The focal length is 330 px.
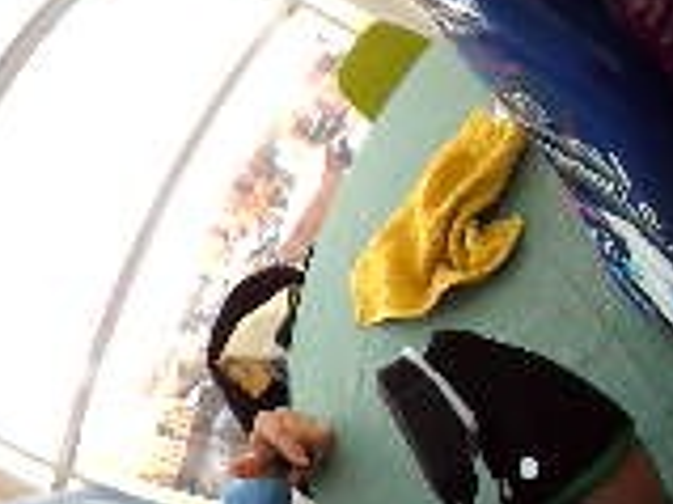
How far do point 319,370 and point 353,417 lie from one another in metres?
0.14

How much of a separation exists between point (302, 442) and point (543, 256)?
313mm

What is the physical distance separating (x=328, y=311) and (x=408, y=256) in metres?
0.22

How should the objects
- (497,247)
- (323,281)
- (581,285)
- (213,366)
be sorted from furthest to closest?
(213,366) > (323,281) > (497,247) > (581,285)

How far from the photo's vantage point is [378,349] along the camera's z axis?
36.5 cm

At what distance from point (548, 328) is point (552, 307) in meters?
0.01

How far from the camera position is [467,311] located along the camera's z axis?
274mm

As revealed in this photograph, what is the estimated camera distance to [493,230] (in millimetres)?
277

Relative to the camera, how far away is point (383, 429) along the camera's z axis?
0.30 metres

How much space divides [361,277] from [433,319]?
144 mm

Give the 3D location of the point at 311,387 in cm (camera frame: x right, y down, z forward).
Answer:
(-3.7, 20.9, 47.7)

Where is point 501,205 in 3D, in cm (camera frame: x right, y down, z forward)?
(15.5, -4.6, 29.3)

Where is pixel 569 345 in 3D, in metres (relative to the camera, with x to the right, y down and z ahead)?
(0.150, 0.056, 0.179)

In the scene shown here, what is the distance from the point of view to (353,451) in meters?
0.32

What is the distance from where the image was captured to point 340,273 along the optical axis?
566 millimetres

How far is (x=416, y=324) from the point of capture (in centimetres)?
32.8

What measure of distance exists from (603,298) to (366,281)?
0.28 metres

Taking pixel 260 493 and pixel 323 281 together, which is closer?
pixel 260 493

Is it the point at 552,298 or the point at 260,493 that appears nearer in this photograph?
the point at 552,298

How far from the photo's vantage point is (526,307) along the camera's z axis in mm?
222

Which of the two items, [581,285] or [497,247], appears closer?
[581,285]

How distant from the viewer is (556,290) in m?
0.21

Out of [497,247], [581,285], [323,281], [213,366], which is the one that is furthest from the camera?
[213,366]
